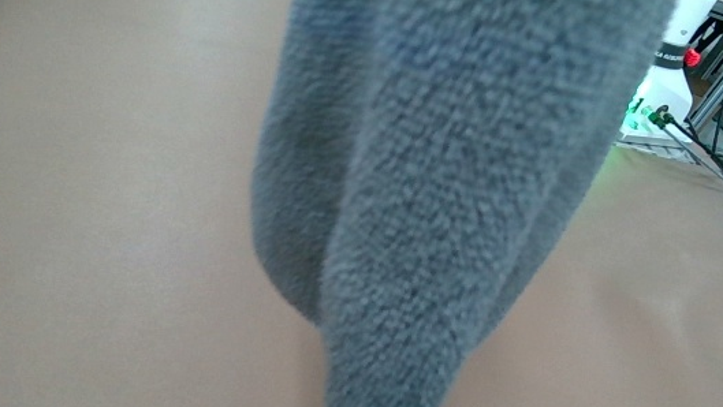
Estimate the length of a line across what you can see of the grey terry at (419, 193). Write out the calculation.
Real size ≈ 7.2 cm
Edge pixels: (263, 127), (551, 250)
Size in the image = √((551 − 263)² + (250 − 127)²) = 313 px
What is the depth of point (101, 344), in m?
0.361
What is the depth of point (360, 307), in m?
0.104
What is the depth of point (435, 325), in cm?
10.0
